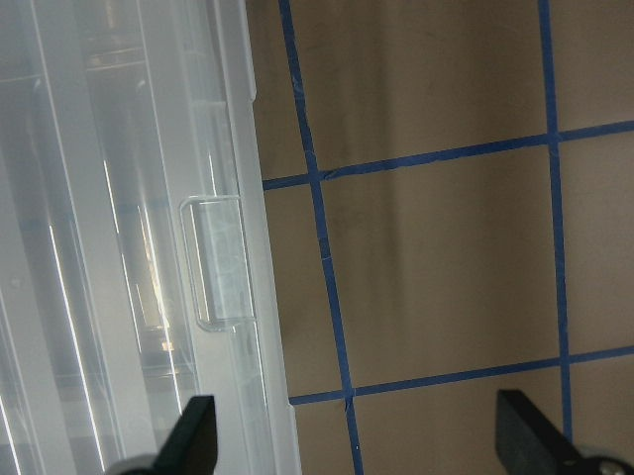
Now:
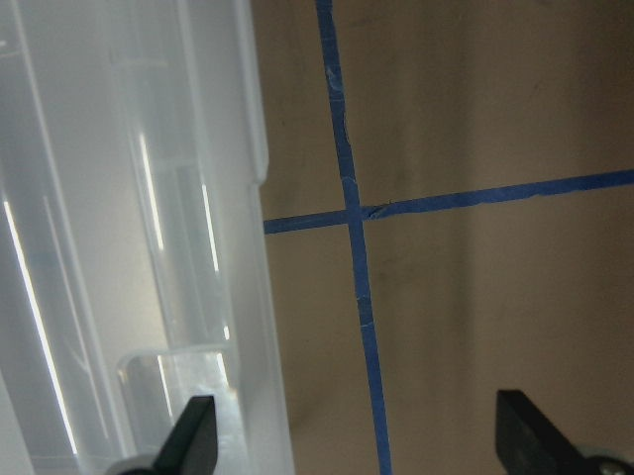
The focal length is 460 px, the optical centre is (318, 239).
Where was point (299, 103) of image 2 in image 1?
[274, 100]
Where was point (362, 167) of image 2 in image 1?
[318, 143]
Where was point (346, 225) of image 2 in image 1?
[308, 184]
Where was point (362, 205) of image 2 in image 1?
[319, 170]
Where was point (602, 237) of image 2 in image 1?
[484, 188]
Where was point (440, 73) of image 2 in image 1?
[367, 80]
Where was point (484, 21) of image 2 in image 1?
[393, 46]
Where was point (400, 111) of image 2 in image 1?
[342, 105]
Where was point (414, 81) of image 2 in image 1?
[350, 85]
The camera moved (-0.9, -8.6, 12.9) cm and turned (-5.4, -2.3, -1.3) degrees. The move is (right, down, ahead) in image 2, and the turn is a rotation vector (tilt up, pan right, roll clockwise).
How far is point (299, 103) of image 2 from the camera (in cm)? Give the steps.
Match in image 1: (274, 100)
Lens distortion: small
With the camera's turn undone = (274, 100) rotated by (5.4, 2.3, 1.3) degrees = (295, 51)
Disparity in y = 51 - 103 = -52 px
Pixels from centre = 51 - 239 = -188 px
Depth = (focal length · move down - pixels from centre · move ahead) / disparity = (460 · (-8.6) - (-188) · 12.9) / (-52) = (-3956 - (-2425.2)) / (-52) = -1530.8 / (-52) = 29.4 cm
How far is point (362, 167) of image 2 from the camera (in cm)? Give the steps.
Match in image 1: (318, 143)
Lens distortion: small
With the camera's turn undone = (318, 143) rotated by (5.4, 2.3, 1.3) degrees = (339, 97)
Disparity in y = 97 - 167 = -70 px
Pixels from centre = 97 - 239 = -142 px
Depth = (focal length · move down - pixels from centre · move ahead) / disparity = (460 · (-8.6) - (-142) · 12.9) / (-70) = (-3956 - (-1831.8)) / (-70) = -2124.2 / (-70) = 30.3 cm
